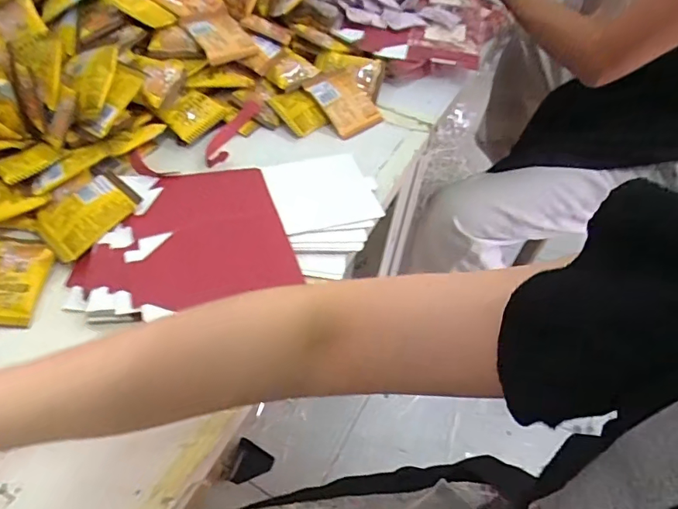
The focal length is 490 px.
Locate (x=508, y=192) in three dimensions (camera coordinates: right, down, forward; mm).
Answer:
(290, -108, 855)

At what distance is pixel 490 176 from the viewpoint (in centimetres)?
87.6

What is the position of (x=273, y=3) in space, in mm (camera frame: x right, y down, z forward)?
(-97, -370, 705)

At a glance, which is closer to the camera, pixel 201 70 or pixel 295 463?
pixel 201 70

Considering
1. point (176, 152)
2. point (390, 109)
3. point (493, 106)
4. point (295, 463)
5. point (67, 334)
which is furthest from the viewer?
point (493, 106)

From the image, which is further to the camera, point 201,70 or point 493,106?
point 493,106

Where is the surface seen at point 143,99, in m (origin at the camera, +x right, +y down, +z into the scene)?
(-0.224, -0.178, 0.542)

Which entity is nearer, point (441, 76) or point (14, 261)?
point (14, 261)

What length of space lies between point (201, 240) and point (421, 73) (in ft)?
1.30

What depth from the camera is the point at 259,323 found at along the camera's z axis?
0.942 ft

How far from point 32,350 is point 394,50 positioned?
1.832 feet

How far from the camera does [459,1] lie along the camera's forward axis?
30.34 inches

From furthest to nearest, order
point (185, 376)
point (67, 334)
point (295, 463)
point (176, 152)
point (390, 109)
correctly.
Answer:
point (295, 463), point (390, 109), point (176, 152), point (67, 334), point (185, 376)

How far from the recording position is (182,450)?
36.5 centimetres

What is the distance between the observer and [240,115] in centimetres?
59.6

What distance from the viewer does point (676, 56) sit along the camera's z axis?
2.381 ft

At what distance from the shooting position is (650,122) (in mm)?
812

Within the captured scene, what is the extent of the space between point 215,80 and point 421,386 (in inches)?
18.23

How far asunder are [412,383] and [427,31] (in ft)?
1.94

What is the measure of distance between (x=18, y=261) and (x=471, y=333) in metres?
0.41

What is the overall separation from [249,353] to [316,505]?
0.26 m

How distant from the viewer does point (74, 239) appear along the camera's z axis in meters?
0.45

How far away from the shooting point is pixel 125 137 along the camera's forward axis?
524mm
